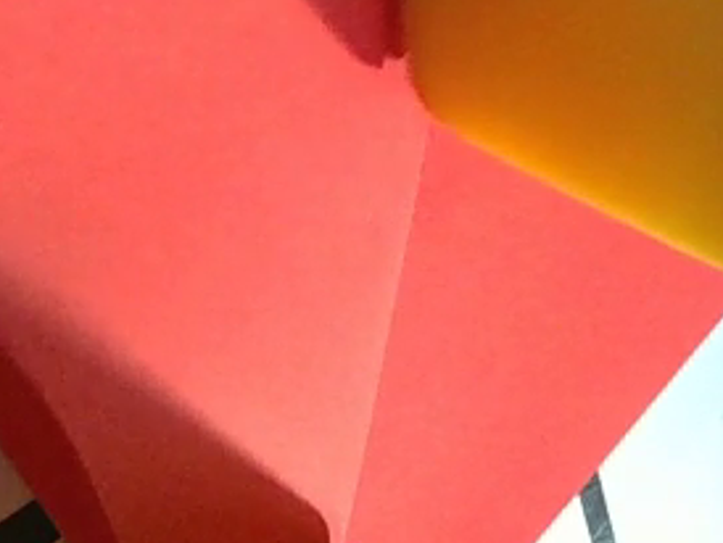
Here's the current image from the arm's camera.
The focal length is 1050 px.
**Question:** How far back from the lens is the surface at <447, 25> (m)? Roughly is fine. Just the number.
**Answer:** 0.08

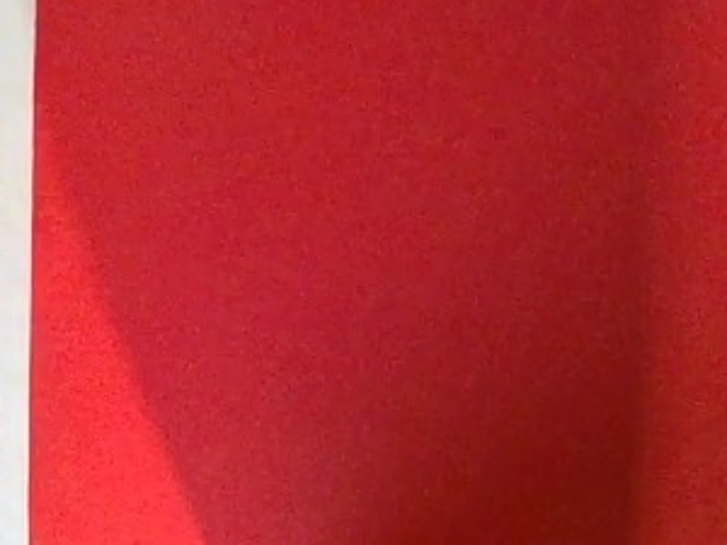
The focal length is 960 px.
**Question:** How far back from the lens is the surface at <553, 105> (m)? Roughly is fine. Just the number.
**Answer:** 0.07

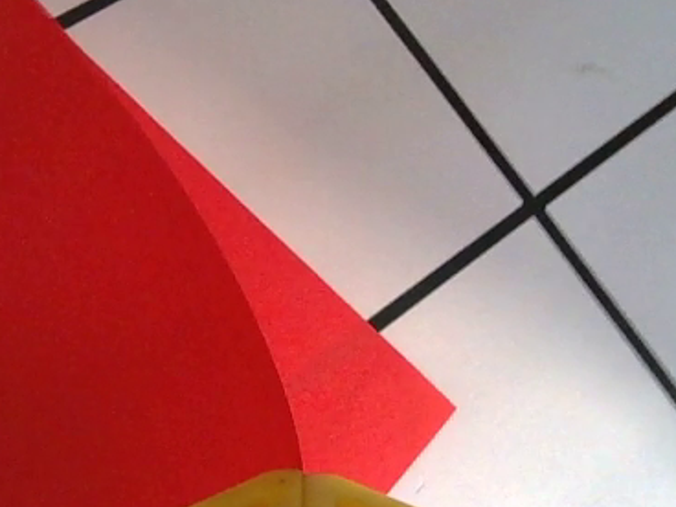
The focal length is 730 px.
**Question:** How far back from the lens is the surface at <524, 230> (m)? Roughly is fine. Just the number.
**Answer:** 0.18

